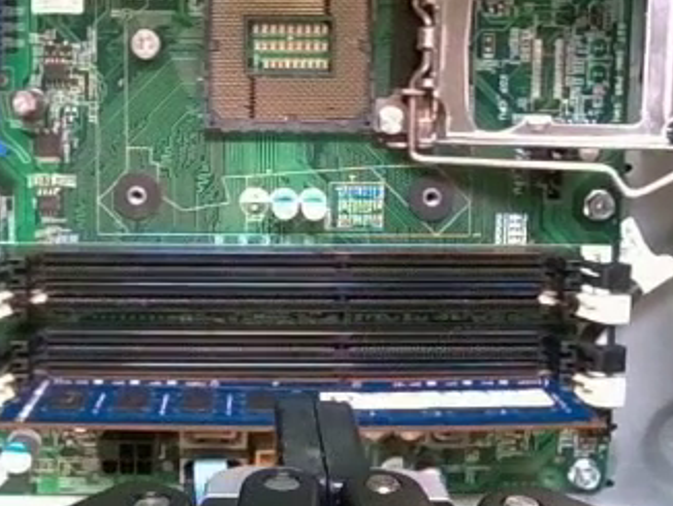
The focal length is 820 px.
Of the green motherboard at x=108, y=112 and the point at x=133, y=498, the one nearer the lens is the point at x=133, y=498.
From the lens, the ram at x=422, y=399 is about 0.193 m away.
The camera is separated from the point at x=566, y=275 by 0.205 m.
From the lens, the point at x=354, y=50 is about 0.201 m away.
